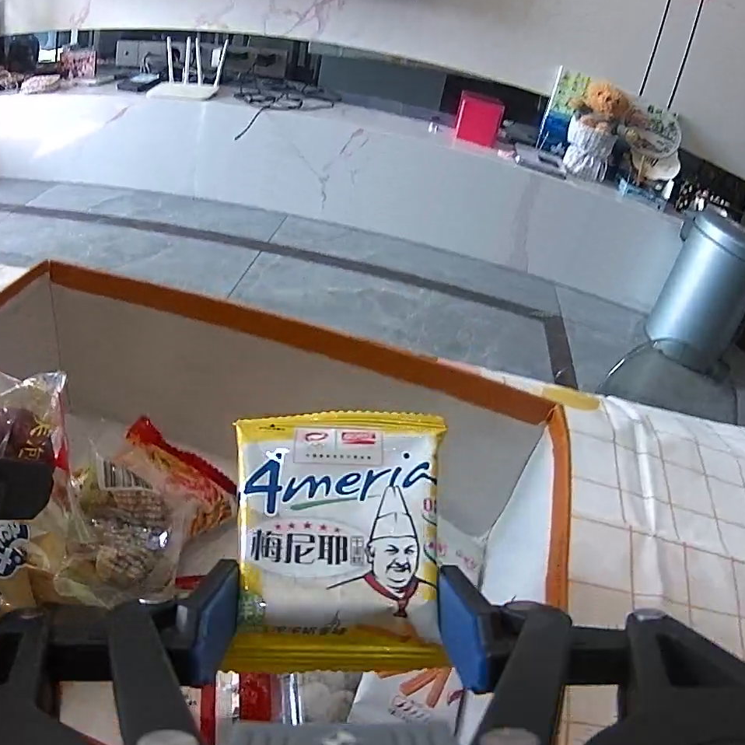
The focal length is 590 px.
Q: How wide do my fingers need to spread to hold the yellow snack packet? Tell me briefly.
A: 0.047 meters, roughly.
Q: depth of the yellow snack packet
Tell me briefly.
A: That's 0.139 meters.
